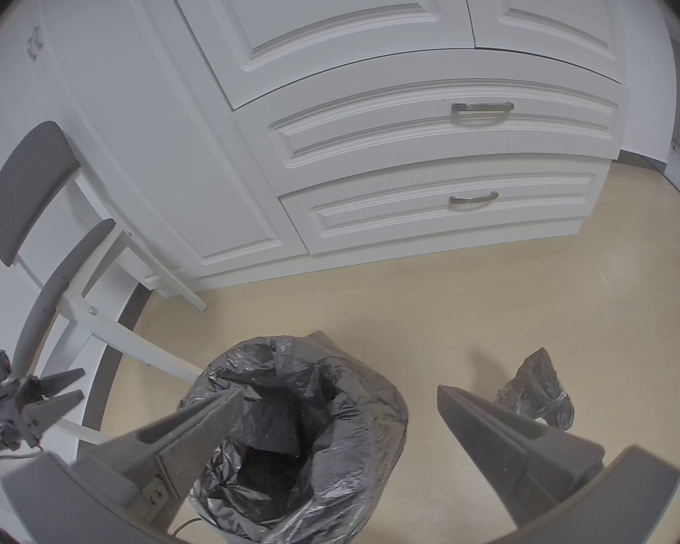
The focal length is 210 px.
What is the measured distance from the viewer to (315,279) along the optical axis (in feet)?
1.990

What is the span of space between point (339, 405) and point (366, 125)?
1.246 ft

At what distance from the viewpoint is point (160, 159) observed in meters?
0.336

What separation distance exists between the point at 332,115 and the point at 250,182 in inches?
8.15

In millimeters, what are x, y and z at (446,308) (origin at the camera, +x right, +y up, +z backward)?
(236, -78, -436)

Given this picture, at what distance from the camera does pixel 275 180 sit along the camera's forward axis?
0.387 metres

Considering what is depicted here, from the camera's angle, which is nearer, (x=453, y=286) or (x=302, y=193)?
(x=302, y=193)

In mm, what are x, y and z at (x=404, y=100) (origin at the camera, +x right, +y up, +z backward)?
(98, 263, -269)

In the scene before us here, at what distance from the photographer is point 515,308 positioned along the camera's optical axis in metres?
0.381

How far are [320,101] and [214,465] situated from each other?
1.653 ft

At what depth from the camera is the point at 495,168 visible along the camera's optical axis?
0.336 metres

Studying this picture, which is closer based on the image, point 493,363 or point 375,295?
point 493,363

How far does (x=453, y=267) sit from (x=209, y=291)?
2.681 feet

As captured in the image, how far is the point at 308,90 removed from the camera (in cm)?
26.6

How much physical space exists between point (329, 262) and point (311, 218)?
0.155 m

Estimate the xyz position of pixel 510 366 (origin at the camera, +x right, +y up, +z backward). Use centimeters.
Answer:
(32.6, -17.3, -31.6)

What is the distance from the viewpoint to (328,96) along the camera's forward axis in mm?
273

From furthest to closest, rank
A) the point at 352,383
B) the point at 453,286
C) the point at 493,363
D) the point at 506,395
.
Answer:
the point at 453,286
the point at 493,363
the point at 506,395
the point at 352,383

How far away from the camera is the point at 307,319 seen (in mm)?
525

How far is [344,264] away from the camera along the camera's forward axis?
0.591 meters

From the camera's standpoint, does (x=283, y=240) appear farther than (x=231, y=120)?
Yes

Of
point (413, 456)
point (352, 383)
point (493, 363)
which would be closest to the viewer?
point (352, 383)

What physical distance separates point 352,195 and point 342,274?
0.236m
